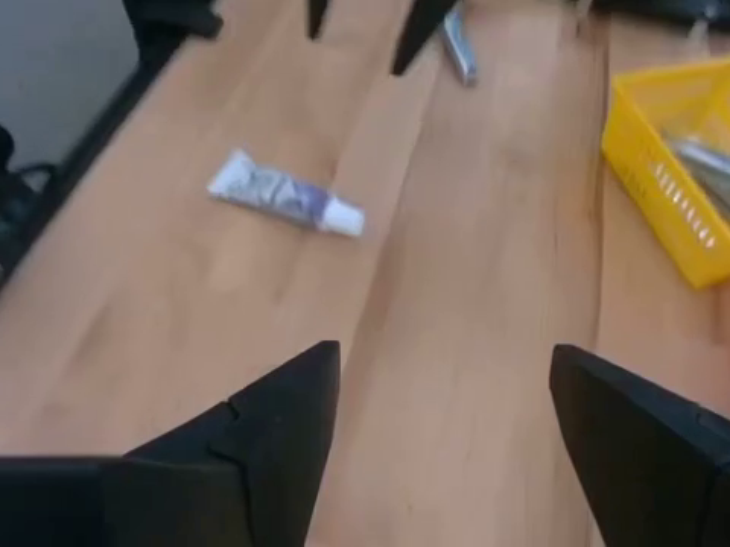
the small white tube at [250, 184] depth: 31 cm
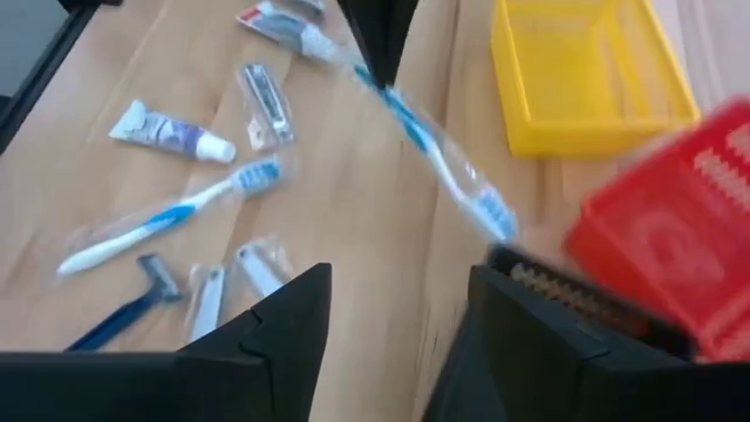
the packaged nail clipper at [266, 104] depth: 30 cm
